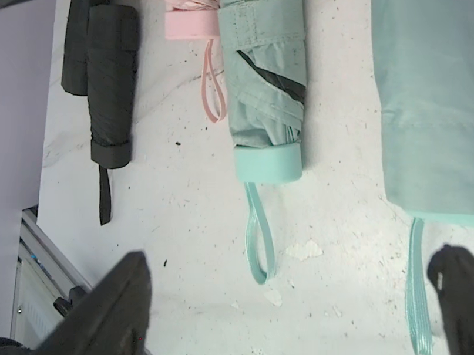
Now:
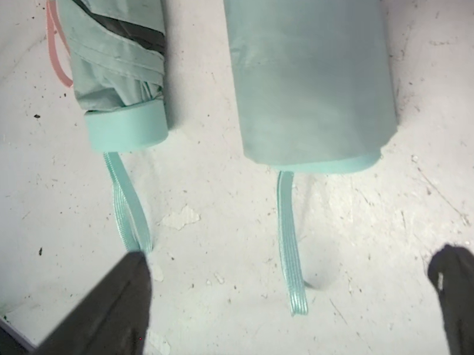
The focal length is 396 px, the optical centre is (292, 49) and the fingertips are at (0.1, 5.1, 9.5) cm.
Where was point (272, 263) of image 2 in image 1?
[391, 304]
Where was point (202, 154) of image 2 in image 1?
[331, 195]
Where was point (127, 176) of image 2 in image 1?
[261, 205]
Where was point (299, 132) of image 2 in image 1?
[445, 186]
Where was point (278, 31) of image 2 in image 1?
[431, 101]
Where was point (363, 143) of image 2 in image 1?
out of view
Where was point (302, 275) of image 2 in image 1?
[428, 319]
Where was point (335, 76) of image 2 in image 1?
out of view
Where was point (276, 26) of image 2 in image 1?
[430, 96]
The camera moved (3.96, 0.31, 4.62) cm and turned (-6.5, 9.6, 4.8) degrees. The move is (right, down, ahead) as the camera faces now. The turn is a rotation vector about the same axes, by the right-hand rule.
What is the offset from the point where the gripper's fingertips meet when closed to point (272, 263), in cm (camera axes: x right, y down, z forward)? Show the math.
In image 1: (391, 304)
Lens distortion: small
With the camera's turn undone = (391, 304) rotated by (6.5, -9.6, -4.8) degrees = (336, 233)
Shift in x = 336 − 272 = 64 px
Pixels from centre = 336 − 292 = 44 px
Depth = (focal length × move right − pixels from centre × move ahead) ÷ shift = (396 × 3.96 − 44 × 4.62) ÷ 64 = (1568.16 − 203.28) ÷ 64 = 1364.88 ÷ 64 = 21.3 cm
Right of the camera ≈ -1.1 cm
Down from the camera ≈ 10.7 cm
From the fingertips = (right, down, depth) − fingertips = (-1.1, 10.7, 21.3) − (0.1, 5.1, 9.5) = (-1.2, 5.6, 11.8) cm
Would the fingertips close on that exact spot? no
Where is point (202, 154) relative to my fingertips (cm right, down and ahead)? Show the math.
In image 1: (331, 195)
Lens distortion: small
With the camera's turn undone = (331, 195) rotated by (6.5, -9.6, -4.8) degrees = (274, 144)
Shift in x = 274 − 202 = 72 px
Pixels from centre = 274 − 292 = -18 px
Depth = (focal length × move right − pixels from centre × move ahead) ÷ shift = (396 × 3.96 − (-18) × 4.62) ÷ 72 = (1568.16 − (-83.16)) ÷ 72 = 1651.32 ÷ 72 = 22.9 cm
Right of the camera ≈ -5.2 cm
Down from the camera ≈ 5.7 cm
From the fingertips = (right, down, depth) − fingertips = (-5.2, 5.7, 22.9) − (0.1, 5.1, 9.5) = (-5.3, 0.6, 13.4) cm
Would the fingertips close on that exact spot? no
